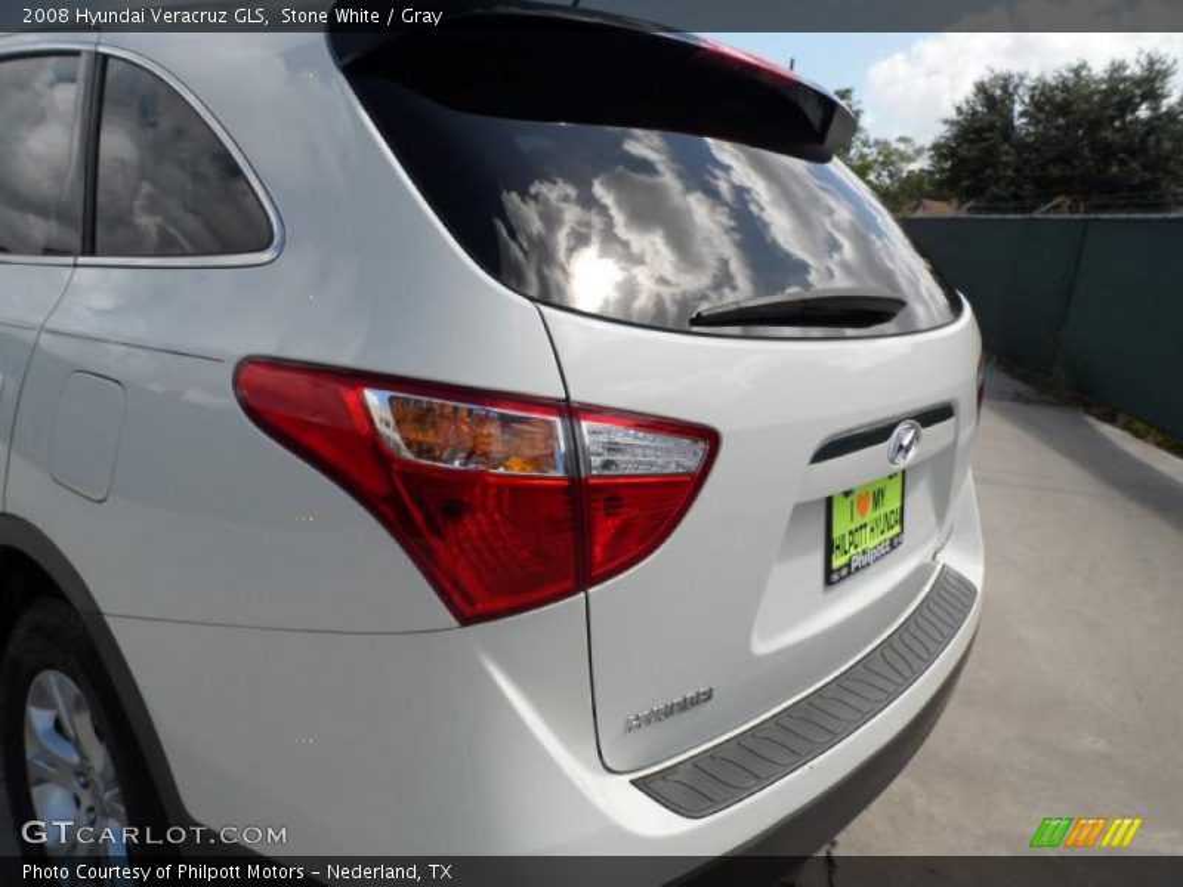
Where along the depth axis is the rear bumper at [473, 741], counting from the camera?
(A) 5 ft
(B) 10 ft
A
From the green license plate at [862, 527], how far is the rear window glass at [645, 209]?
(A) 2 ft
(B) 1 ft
A
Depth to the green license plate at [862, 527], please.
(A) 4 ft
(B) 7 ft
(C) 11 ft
B
